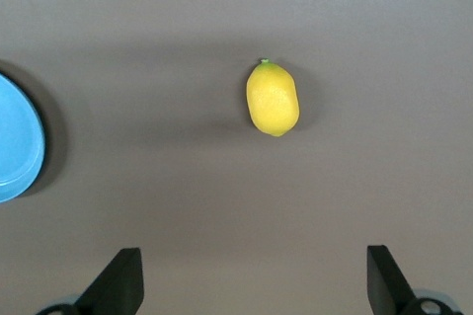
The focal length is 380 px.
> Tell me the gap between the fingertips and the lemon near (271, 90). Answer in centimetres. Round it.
28 cm in a straight line.
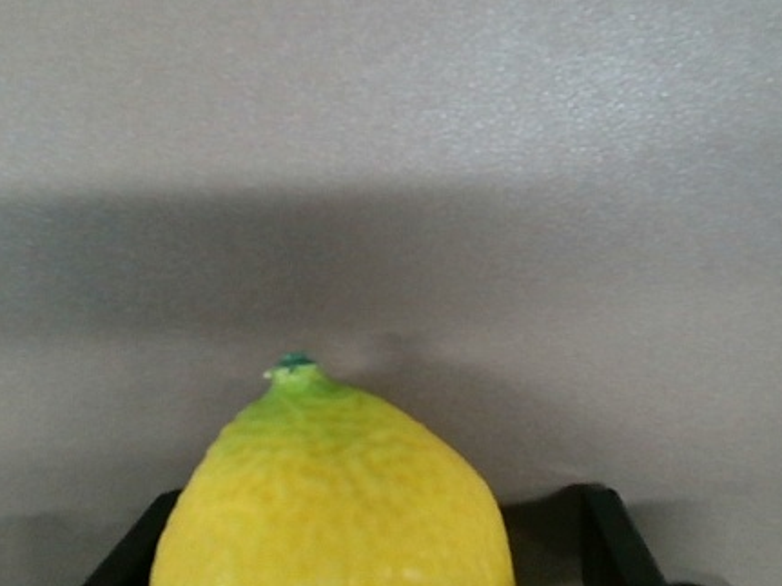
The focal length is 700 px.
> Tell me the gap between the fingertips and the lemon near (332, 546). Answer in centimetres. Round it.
7 cm in a straight line.
